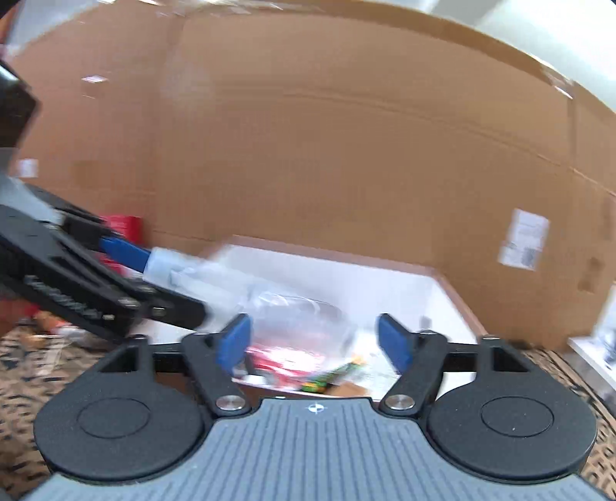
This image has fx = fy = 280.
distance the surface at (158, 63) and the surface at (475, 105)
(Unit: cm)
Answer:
It comes to 47 centimeters.
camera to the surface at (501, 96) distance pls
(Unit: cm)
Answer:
I'd estimate 31 centimeters.
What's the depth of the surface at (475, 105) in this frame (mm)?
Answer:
Close to 316 millimeters.
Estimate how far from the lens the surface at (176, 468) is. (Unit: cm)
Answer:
Approximately 3 centimeters.
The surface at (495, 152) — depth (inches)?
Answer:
Looks like 13 inches.
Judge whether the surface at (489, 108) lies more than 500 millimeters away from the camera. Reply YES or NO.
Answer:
NO
